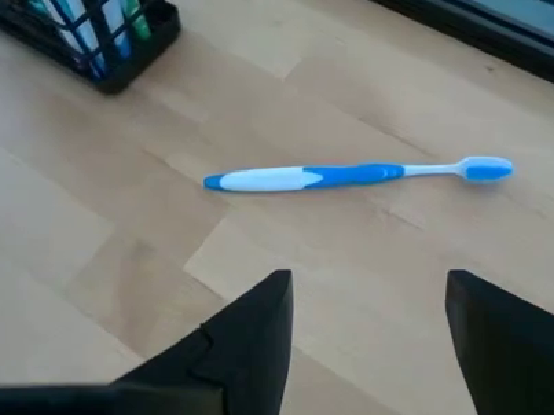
camera range to the surface at (454, 55): 11.8 in
camera range to the blue brush near (356, 176): 10.2 in
camera range to the station near (87, 25): 11.0 in
